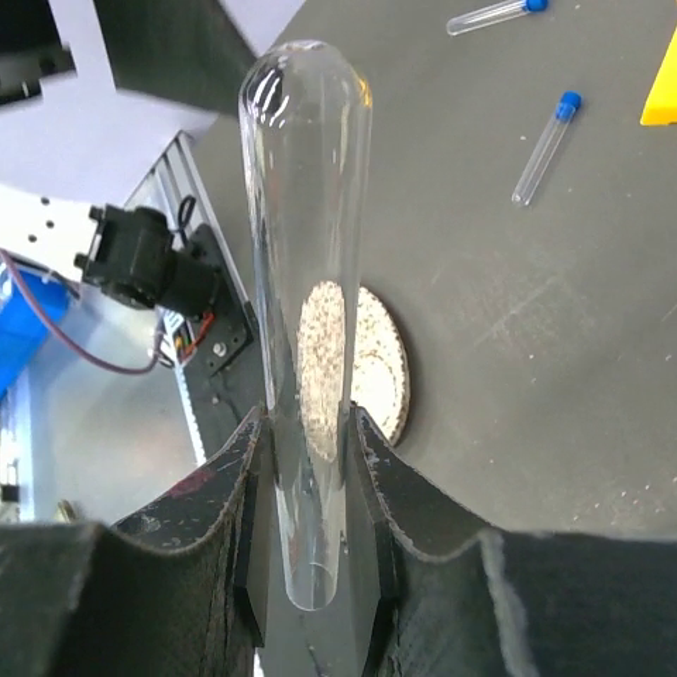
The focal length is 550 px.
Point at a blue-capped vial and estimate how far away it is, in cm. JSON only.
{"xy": [570, 102], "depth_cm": 38.1}
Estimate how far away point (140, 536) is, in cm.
6.9
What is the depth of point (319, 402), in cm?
10.2
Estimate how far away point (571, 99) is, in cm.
38.0
